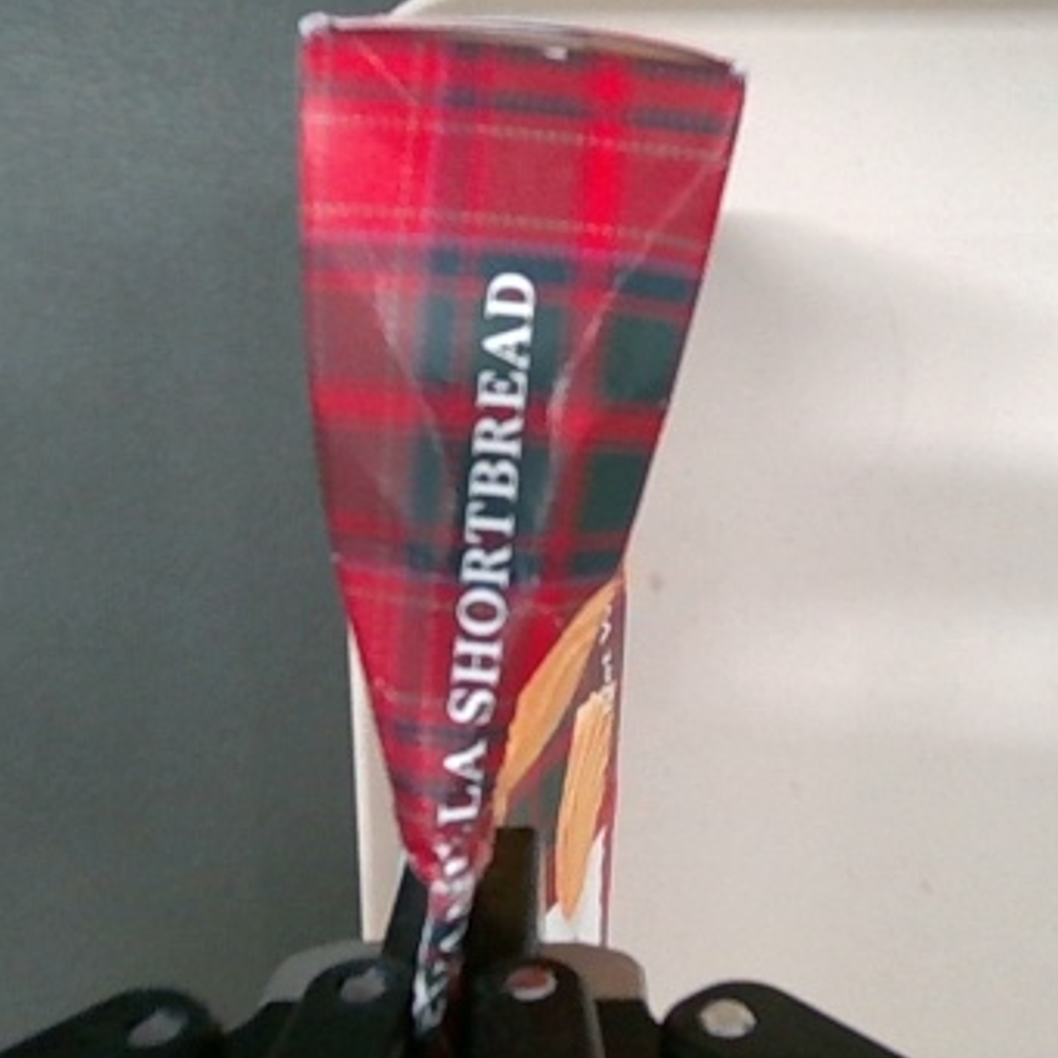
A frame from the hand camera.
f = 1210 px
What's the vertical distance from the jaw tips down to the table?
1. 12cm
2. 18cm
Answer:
1
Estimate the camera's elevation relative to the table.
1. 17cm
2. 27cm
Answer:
2
